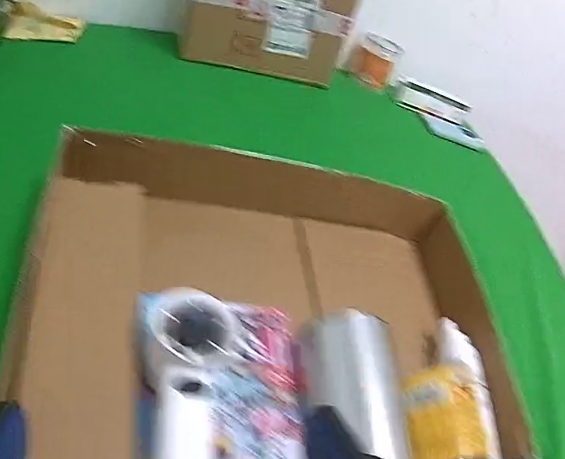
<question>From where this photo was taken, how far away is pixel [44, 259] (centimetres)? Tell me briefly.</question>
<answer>30.0cm, roughly.</answer>
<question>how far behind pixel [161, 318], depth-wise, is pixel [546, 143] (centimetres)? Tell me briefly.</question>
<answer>Around 89.3cm, I think.</answer>
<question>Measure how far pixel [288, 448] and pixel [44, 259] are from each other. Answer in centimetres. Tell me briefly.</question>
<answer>~22.4cm</answer>
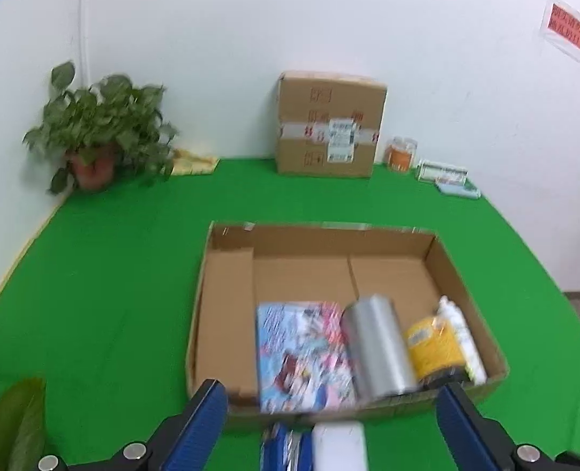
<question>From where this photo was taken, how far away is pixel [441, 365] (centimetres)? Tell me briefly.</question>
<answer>35.3cm, roughly.</answer>
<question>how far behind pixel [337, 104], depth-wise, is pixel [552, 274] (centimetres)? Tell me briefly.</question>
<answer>Around 59.1cm, I think.</answer>
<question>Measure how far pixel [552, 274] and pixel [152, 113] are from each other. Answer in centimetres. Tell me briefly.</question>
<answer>~204.1cm</answer>
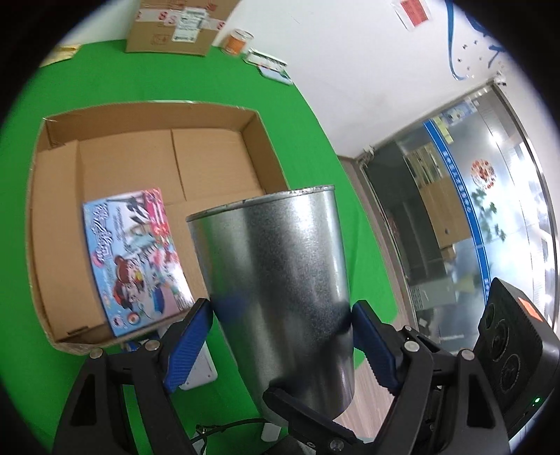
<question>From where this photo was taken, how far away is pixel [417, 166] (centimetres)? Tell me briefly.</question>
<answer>189.0cm, roughly.</answer>
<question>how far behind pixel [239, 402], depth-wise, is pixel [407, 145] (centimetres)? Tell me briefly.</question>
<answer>Around 163.4cm, I think.</answer>
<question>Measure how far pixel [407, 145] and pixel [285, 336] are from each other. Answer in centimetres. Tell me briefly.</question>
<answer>~252.8cm</answer>
